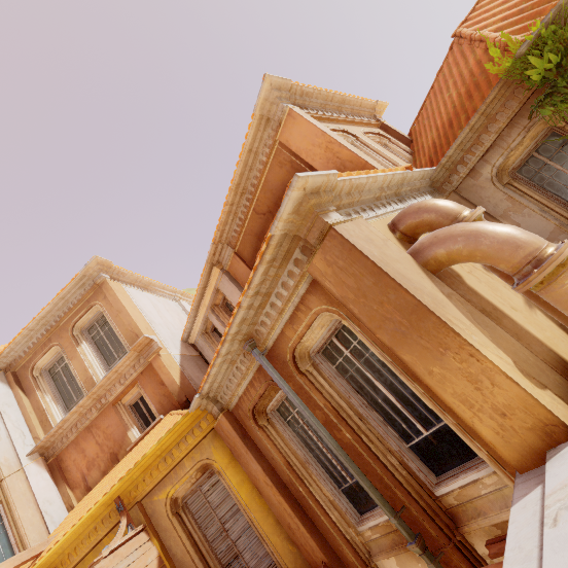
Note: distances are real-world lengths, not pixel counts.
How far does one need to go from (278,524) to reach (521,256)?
7.11 m

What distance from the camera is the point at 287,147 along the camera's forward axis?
8.26 meters

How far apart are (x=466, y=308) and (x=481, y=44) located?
7080mm

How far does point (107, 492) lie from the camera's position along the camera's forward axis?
25.6ft

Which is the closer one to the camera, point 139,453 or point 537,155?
point 537,155

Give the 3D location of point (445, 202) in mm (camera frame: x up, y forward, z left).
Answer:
(1216, 4866, -2363)

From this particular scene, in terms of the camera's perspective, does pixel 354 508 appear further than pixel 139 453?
No

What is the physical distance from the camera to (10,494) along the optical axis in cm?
1049

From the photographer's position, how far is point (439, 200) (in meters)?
4.93

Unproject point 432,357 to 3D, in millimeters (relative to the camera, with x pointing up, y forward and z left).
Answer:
(-843, 3906, -1722)

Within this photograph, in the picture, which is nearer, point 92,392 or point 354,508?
point 354,508

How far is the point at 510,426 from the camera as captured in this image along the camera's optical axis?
3.57 m

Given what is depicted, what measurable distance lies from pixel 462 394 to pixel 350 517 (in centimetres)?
425

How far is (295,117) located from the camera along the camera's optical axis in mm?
7758

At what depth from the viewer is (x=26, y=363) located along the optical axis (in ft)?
41.8

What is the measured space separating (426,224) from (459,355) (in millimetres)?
2133

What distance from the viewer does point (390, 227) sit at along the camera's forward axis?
539cm

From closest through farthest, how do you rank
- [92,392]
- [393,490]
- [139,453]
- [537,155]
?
1. [393,490]
2. [537,155]
3. [139,453]
4. [92,392]

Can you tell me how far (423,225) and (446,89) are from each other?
21.2 ft

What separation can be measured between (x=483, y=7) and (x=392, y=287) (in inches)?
360

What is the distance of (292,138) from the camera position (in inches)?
314

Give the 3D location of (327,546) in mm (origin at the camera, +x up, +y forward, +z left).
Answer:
(-5113, 6648, -844)

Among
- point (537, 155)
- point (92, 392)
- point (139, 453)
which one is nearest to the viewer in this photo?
point (537, 155)
